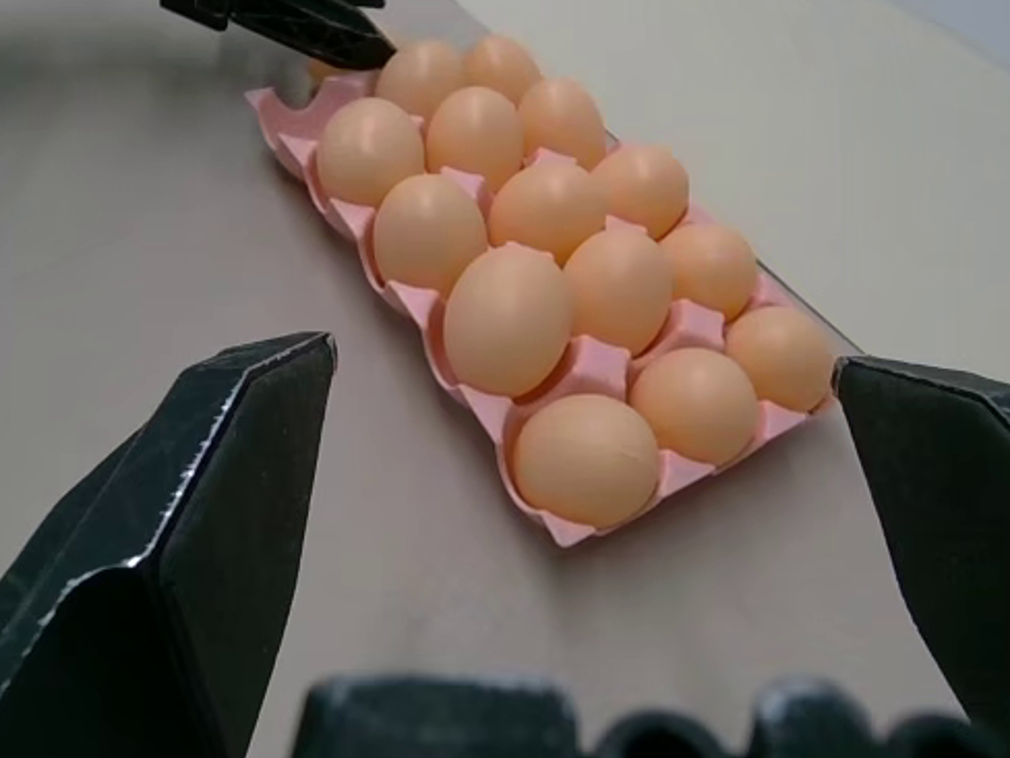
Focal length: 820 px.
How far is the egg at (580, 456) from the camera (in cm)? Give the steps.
Actual size: about 4.3 cm
Edge pixels: (519, 436), (656, 482)
Apparent size = sqrt((656 - 519)^2 + (482 - 436)^2) = 145 px
Depth = focal length * actual size / apparent size = 820 * 4.3 / 145 = 24.3 cm
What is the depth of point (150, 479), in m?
0.063
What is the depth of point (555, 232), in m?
0.297
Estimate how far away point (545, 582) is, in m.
0.255
